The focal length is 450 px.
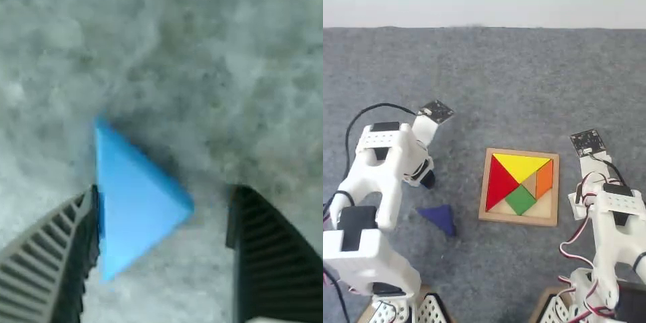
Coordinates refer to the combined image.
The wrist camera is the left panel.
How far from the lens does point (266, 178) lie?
0.12 m

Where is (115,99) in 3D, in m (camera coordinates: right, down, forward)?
(-0.011, -0.015, 0.110)

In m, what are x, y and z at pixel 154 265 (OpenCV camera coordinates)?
(-0.002, 0.030, 0.131)

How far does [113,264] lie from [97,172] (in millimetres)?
25

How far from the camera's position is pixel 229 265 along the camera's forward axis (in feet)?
0.43

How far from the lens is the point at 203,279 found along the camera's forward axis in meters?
0.13

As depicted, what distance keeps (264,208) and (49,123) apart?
0.06 m

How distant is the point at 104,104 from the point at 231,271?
0.203 ft

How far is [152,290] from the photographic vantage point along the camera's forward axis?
13.4 centimetres

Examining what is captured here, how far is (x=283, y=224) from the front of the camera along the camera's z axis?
10.8cm

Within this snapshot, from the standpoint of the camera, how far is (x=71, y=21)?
0.10 m

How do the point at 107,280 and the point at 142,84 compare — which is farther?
the point at 107,280

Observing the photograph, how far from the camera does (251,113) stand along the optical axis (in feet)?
0.37

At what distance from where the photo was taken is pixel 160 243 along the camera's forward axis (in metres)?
0.13

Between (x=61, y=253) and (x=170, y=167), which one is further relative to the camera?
(x=170, y=167)
